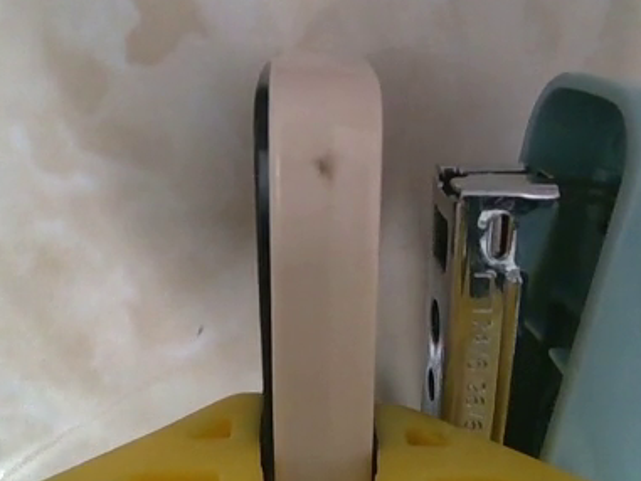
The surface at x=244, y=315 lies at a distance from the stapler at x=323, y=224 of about five centimetres.
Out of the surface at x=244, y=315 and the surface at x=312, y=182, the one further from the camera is the surface at x=244, y=315.
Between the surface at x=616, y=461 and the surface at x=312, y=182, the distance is six centimetres.
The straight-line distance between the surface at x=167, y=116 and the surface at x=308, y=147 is four centimetres.
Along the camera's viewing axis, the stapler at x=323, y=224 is seven centimetres out.
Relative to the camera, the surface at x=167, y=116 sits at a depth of ten centimetres.
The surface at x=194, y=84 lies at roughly ten centimetres from the camera.
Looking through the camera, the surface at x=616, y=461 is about nine centimetres away.
